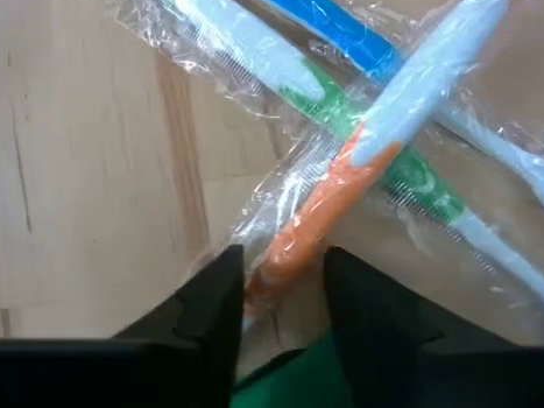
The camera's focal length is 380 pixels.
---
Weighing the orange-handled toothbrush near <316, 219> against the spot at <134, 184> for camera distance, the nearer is the orange-handled toothbrush near <316, 219>.
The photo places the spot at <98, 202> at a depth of 11.5 cm.
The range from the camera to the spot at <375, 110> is 9.4 cm.
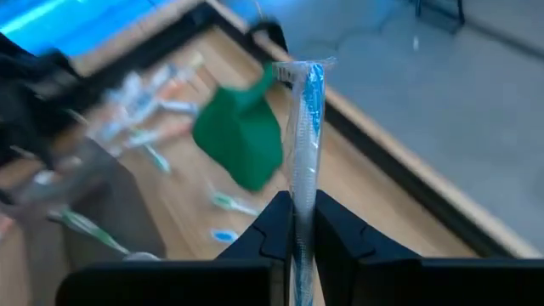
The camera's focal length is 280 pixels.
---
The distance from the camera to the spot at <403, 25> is 164.3 cm.
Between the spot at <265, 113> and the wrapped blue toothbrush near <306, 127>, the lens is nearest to the wrapped blue toothbrush near <306, 127>.
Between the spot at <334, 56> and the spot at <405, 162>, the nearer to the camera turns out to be the spot at <405, 162>.
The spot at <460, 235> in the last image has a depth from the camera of 28.3 cm.
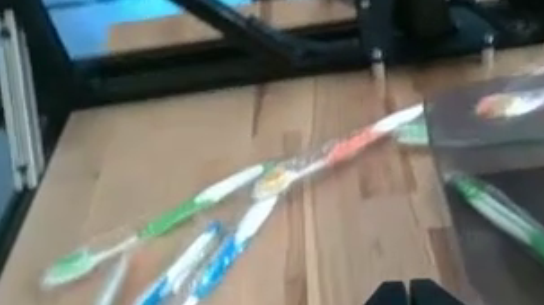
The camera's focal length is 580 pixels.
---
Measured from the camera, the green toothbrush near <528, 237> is 35.6 cm away.
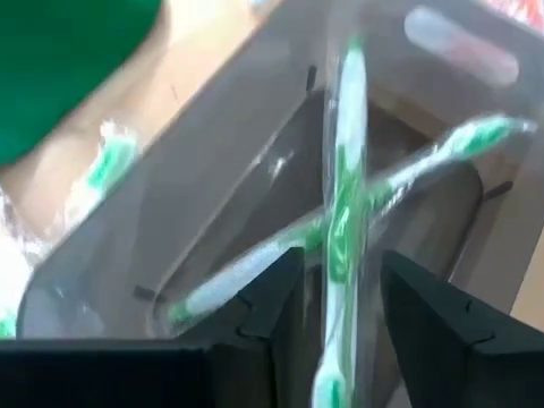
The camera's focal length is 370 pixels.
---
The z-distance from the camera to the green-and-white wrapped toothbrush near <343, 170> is 16.2 cm.
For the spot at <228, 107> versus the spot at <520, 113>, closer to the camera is the spot at <520, 113>.
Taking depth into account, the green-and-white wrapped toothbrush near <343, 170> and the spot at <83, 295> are 13.3 cm apart.
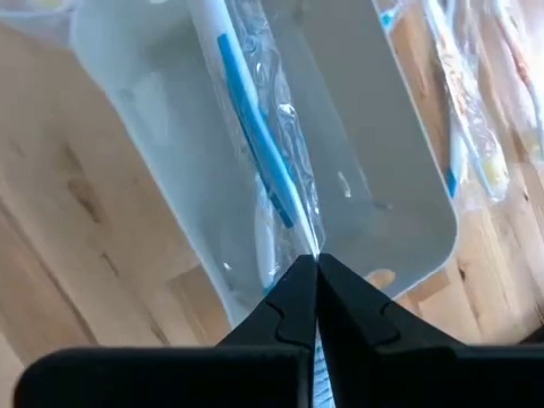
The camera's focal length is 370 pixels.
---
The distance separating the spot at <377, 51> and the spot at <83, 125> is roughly 17.7 cm.
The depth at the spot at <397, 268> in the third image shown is 37.4 cm.
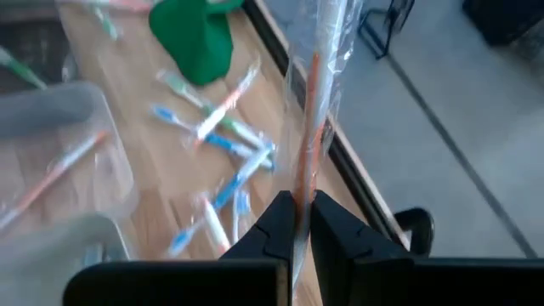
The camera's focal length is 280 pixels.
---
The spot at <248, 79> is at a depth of 42.3 cm.
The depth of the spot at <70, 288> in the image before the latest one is 23.7 cm.
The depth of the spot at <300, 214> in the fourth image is 19.1 cm.
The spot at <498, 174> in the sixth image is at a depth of 172.3 cm.
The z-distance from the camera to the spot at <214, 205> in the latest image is 33.5 cm.
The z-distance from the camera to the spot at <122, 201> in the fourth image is 19.2 cm.
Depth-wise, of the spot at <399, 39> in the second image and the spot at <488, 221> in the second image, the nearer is the spot at <488, 221> in the second image.
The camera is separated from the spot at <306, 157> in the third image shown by 47.2 cm.
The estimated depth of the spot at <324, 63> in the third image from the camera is 56.5 cm.
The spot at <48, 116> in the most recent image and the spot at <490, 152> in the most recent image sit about 221.2 cm from each other.
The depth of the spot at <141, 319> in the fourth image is 17.5 cm.
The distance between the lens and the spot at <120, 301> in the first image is 11.1 cm.
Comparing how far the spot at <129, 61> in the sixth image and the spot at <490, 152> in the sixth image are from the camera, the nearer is the spot at <129, 61> in the sixth image.
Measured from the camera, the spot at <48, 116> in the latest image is 29.9 cm away.
